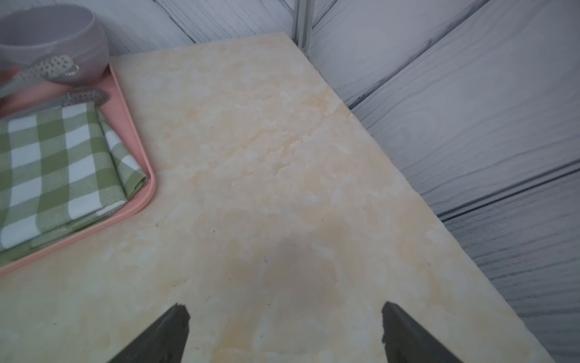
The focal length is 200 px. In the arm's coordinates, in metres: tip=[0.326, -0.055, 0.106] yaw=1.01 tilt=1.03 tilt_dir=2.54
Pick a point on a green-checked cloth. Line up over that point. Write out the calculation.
Green-checked cloth: pixel (71, 174)
Going straight down, the gripper lands at: (280, 318)
Gap right in the image: about -0.211 m
Gap up in the image: about 0.113 m
Image right, in the arm's axes = (cos(yaw), sin(yaw)) = (cos(1.01), sin(1.01)) = (0.532, 0.847)
Image up, in the arm's axes = (-sin(yaw), cos(yaw)) = (-0.847, 0.532)
Move = gap right * image right + gap up * image up = -0.211 * (0.532, 0.847) + 0.113 * (-0.847, 0.532) = (-0.208, -0.119) m
New position = tip + move = (0.326, -0.055) + (-0.208, -0.119) = (0.118, -0.174) m
Distance to move = sqrt((-0.208)^2 + (-0.119)^2) = 0.240 m
Lined up to begin with (within 0.02 m)? 0.240 >= 0.02, so no
